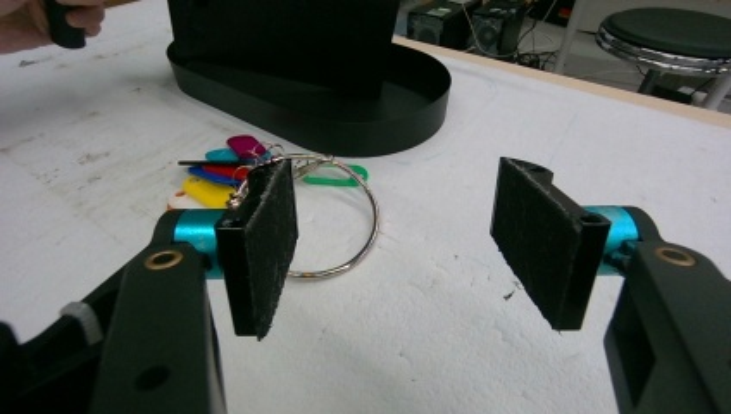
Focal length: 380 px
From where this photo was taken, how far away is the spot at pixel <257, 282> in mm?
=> About 80 millimeters
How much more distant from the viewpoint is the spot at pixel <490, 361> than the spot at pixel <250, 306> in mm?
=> About 87 millimeters
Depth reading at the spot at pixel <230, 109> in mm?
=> About 322 millimeters
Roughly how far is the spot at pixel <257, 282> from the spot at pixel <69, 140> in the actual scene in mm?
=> About 317 millimeters
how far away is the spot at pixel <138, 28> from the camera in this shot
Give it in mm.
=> About 507 millimeters
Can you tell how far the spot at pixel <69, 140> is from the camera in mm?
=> About 301 millimeters
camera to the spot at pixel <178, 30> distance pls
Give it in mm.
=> About 341 millimeters
